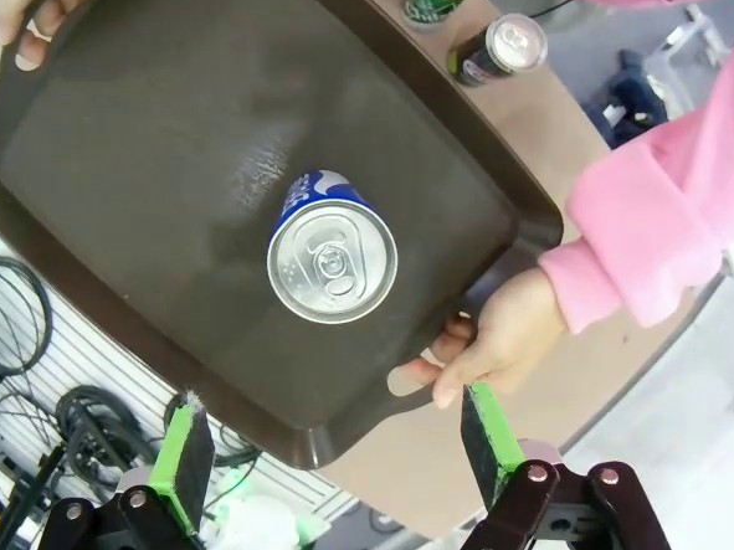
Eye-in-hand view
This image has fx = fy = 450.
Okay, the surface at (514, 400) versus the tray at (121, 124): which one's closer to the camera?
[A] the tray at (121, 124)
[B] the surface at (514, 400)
A
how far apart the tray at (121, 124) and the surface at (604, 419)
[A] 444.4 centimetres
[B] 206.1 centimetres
B
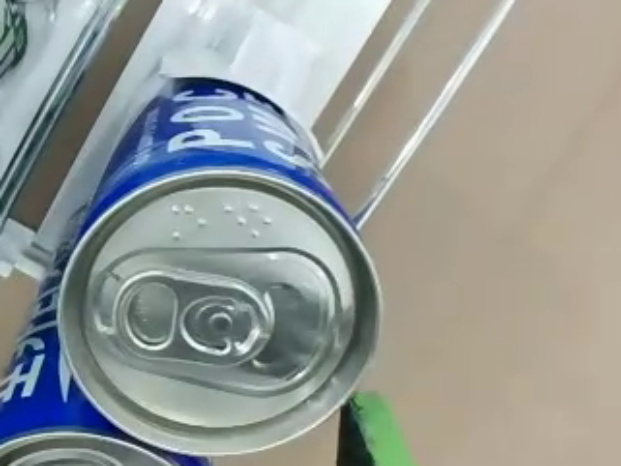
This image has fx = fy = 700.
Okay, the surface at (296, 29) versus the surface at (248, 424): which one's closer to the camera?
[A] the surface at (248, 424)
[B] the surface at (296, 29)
A
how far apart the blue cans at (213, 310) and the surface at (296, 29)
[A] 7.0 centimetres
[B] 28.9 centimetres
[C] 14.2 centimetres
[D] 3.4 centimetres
C
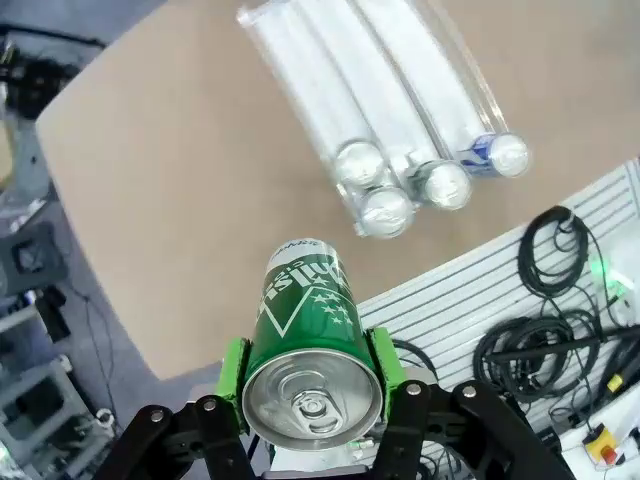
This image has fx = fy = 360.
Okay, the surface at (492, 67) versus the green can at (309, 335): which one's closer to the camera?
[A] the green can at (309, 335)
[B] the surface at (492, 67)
A
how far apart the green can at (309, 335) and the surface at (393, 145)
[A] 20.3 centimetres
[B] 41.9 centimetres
B
